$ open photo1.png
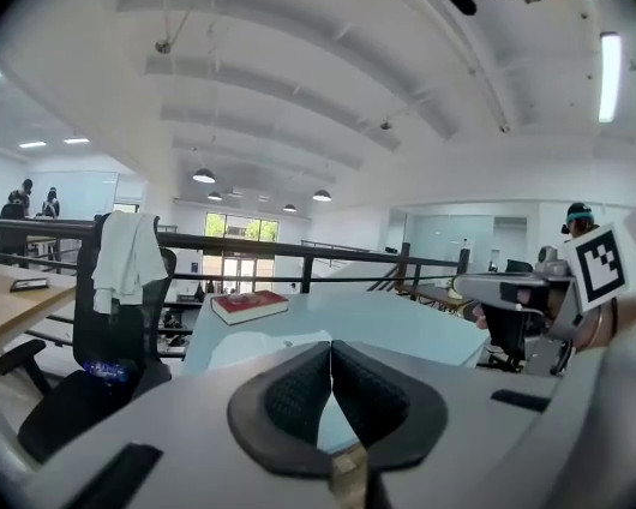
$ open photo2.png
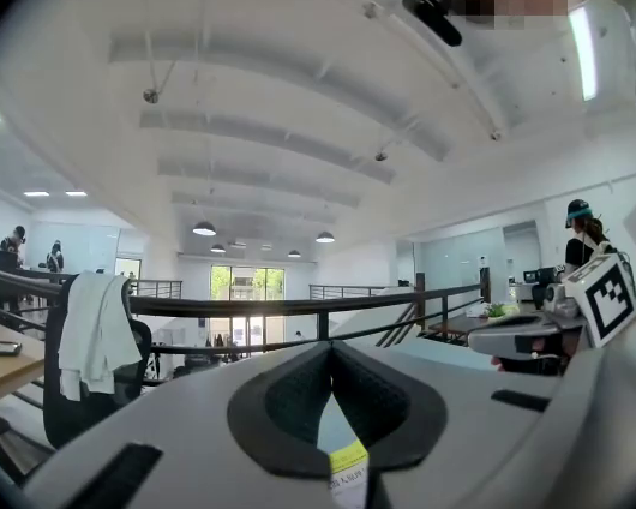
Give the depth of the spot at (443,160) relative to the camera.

The camera is 10ft from the spot at (443,160).

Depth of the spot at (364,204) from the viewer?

The depth is 17ft.

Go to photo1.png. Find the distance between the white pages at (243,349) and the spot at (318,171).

Around 19ft.

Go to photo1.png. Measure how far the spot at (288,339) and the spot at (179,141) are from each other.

Approximately 19ft.

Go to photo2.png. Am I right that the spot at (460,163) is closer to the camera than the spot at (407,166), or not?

Yes.

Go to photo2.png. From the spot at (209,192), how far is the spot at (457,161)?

Somewhere around 19ft.

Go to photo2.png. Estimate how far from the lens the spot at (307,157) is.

The depth is 12ft.

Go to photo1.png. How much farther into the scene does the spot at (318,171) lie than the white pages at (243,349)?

The gap is 17ft.

